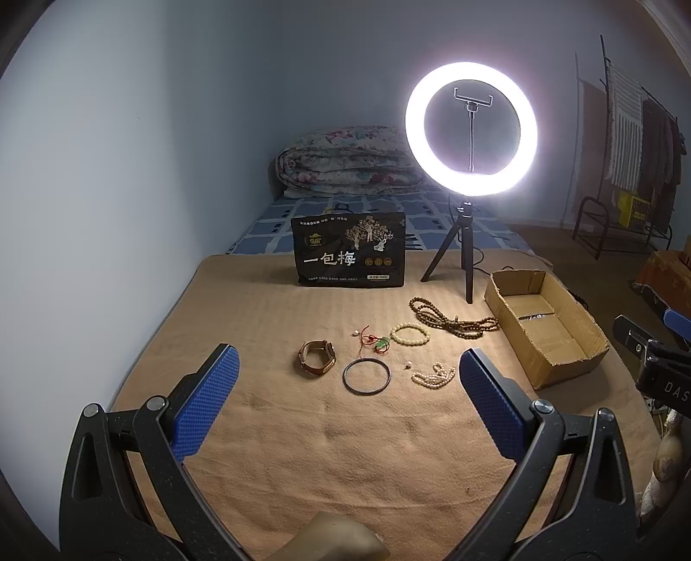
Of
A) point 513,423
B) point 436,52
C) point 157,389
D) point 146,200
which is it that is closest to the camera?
point 513,423

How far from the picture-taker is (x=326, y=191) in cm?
122.2

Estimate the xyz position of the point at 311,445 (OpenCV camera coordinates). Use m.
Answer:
(-0.044, 0.220, 0.283)

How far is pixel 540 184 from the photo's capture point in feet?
5.21

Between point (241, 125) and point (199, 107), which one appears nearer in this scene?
point (199, 107)

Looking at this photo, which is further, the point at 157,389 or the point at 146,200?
the point at 146,200

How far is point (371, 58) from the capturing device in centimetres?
117.0

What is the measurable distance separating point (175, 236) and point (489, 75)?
2.435 ft

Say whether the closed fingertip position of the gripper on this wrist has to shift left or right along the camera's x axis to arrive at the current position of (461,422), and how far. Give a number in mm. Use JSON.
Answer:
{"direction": "right", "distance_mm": 155}

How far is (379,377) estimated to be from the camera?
376 millimetres

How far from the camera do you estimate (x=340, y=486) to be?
23.5 centimetres

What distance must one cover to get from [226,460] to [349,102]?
1621 mm

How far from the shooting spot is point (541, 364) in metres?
0.30

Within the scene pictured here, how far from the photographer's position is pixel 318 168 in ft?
3.82

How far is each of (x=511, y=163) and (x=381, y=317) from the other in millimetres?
392

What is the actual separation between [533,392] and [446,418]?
0.509 ft

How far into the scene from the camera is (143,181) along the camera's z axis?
412 mm

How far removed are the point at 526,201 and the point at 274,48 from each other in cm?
200.9

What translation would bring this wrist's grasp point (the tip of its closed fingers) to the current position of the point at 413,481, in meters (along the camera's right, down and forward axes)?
(0.078, 0.210, 0.102)

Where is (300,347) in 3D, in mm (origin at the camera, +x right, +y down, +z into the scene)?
(-77, 128, 435)

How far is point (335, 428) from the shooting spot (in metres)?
0.30

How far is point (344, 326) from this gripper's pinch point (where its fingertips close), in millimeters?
352

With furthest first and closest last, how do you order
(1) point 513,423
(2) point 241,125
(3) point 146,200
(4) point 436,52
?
(4) point 436,52 → (2) point 241,125 → (3) point 146,200 → (1) point 513,423

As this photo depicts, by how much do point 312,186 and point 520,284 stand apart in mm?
989

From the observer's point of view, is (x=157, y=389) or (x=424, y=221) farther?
(x=424, y=221)

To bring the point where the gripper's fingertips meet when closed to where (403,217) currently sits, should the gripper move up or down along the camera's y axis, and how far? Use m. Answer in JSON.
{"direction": "up", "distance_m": 0.146}

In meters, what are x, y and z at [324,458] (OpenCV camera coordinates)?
(-0.027, 0.229, 0.268)
